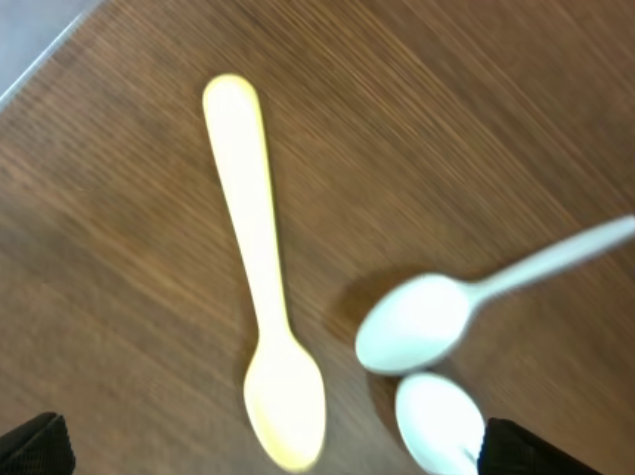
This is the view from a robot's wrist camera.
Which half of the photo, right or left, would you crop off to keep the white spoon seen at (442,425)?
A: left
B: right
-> A
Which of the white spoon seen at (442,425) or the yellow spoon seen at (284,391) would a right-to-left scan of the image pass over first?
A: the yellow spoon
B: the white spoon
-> B
